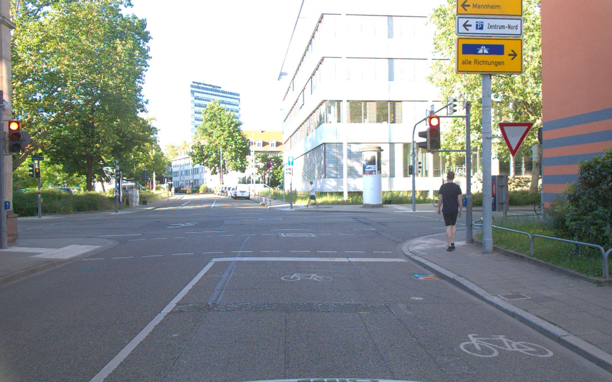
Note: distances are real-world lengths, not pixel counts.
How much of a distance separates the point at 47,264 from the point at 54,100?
1110 inches

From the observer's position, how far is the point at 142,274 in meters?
9.68

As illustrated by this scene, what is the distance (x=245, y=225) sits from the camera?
20875 mm

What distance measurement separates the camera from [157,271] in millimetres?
10117

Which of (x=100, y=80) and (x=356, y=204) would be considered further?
(x=356, y=204)

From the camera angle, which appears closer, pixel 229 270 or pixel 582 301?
pixel 582 301

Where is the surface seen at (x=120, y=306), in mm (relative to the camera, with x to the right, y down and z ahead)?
(-2617, 1554, 7075)

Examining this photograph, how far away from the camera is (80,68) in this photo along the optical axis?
3018 centimetres

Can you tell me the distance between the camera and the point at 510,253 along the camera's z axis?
10781 millimetres

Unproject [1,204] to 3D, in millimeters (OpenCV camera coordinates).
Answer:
(-8160, 413, 13560)

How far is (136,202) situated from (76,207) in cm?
1157

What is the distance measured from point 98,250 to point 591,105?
14497mm

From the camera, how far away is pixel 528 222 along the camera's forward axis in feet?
48.4

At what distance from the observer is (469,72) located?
11208 mm

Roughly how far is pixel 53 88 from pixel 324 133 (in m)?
22.4

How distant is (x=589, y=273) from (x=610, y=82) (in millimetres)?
8219

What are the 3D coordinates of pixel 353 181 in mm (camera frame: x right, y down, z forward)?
(3927, -586, 47321)

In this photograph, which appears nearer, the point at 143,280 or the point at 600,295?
the point at 600,295

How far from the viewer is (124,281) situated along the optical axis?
912 cm

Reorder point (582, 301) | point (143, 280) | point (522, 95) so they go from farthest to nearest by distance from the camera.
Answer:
point (522, 95)
point (143, 280)
point (582, 301)

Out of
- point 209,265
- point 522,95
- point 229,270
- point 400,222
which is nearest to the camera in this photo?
point 229,270

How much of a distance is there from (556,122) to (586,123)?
1.48m

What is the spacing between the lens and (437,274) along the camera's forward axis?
9758 mm
